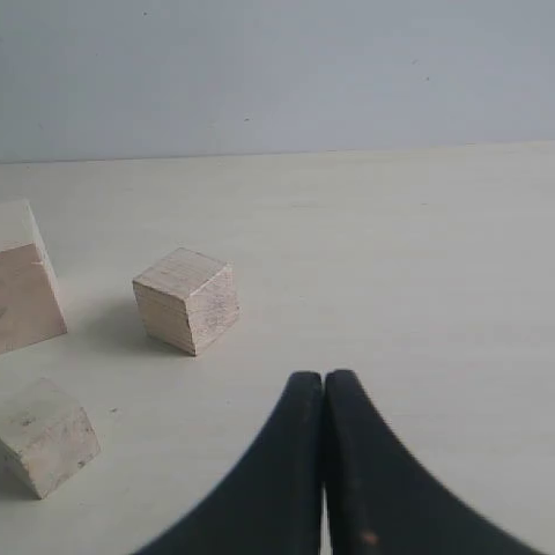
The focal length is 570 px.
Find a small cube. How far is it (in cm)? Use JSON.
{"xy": [42, 428], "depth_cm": 30.5}
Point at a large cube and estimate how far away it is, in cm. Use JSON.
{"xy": [2, 305], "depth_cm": 40.1}
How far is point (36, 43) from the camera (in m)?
0.642
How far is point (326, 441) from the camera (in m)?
0.099
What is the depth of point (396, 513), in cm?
6.8
